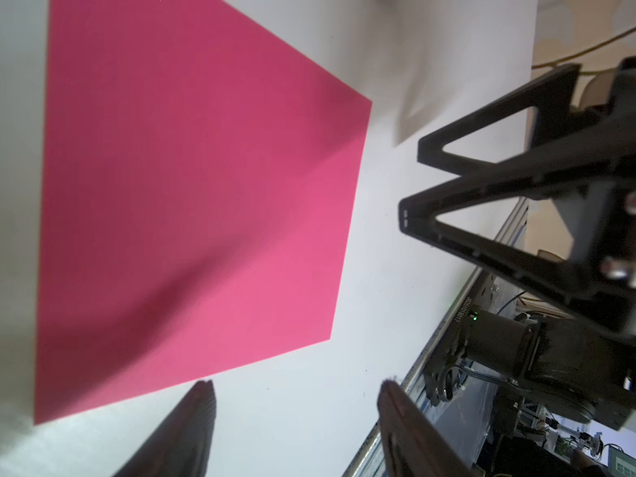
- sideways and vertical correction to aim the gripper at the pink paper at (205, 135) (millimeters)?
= left by 36 / up by 75
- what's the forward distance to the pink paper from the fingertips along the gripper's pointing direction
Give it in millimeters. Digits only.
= 50
